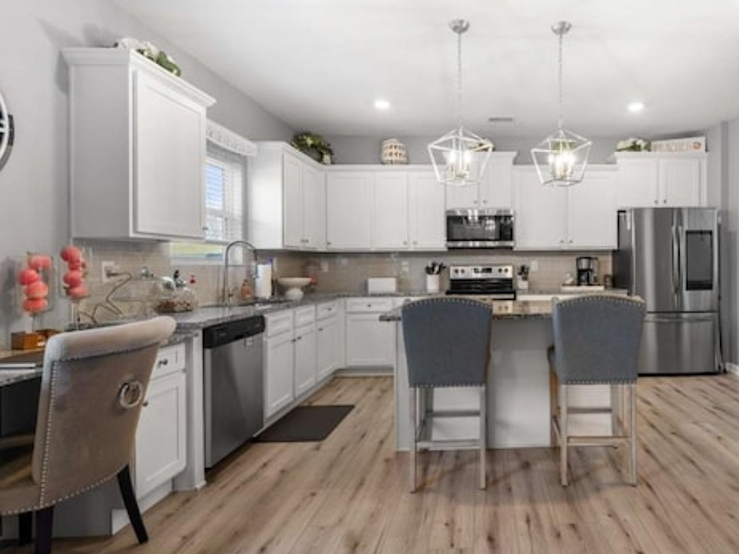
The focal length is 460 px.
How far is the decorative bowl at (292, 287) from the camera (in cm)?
457.4
